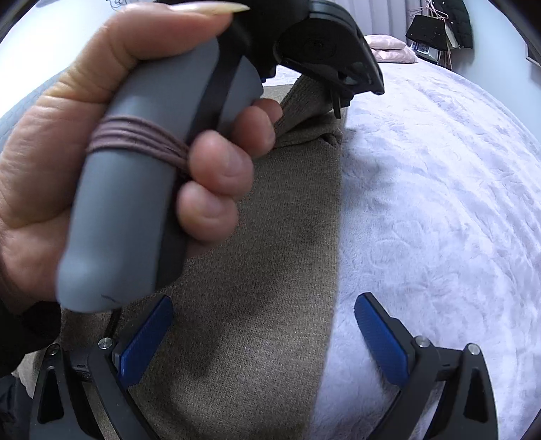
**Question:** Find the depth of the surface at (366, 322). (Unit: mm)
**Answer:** 81mm

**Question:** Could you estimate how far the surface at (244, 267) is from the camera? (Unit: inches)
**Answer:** 5in

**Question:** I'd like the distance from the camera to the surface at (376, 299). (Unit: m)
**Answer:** 0.08m

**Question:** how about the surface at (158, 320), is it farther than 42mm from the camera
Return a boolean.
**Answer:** true

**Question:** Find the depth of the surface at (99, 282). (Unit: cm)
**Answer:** 4cm

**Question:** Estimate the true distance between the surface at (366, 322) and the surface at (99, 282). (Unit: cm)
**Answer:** 10cm

